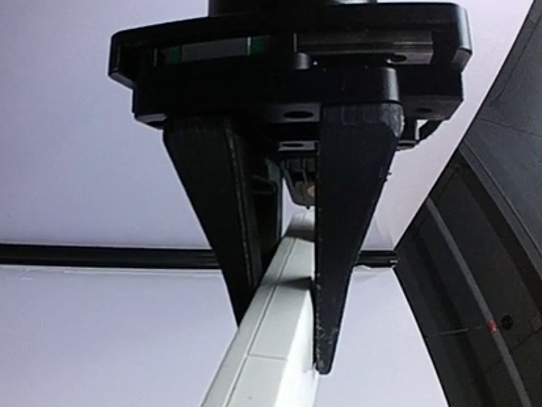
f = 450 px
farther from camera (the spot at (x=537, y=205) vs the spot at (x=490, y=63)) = The spot at (x=537, y=205).
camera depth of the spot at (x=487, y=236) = 9 feet.
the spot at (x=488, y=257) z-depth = 9 feet.
